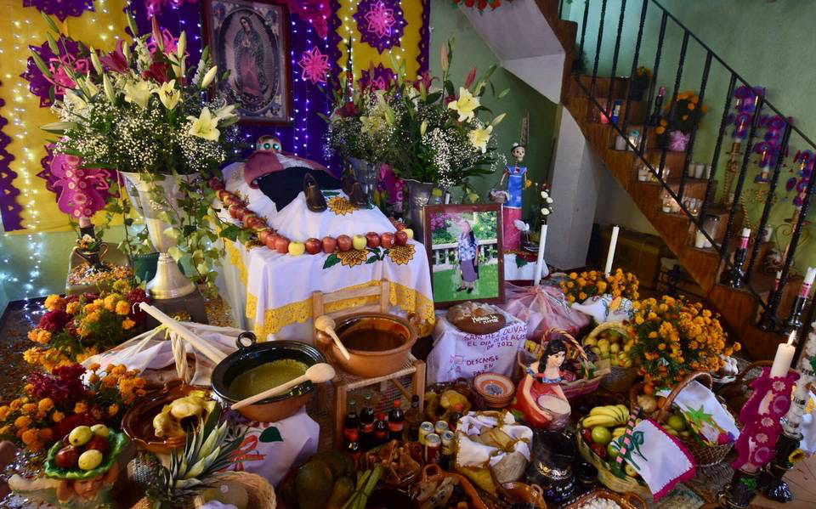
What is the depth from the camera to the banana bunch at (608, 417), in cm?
177.9
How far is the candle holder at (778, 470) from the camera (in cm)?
142.4
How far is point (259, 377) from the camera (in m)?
1.435
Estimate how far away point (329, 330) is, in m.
1.662
